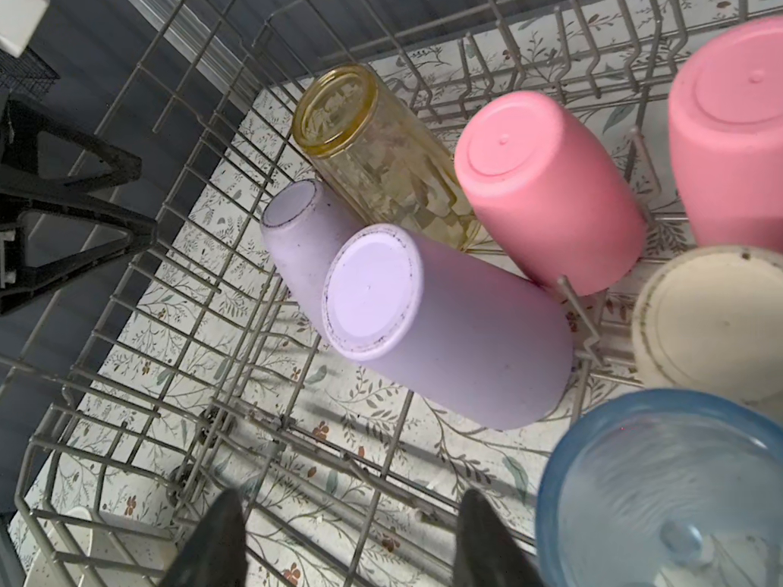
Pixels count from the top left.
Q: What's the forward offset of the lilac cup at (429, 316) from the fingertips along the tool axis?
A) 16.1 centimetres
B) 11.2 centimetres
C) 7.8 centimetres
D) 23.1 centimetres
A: B
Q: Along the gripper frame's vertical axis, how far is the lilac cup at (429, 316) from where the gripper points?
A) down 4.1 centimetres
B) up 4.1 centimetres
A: A
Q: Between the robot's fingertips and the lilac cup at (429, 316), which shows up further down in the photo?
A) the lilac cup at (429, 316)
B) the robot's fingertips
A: B
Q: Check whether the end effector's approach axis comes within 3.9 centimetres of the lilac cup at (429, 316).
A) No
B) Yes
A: A
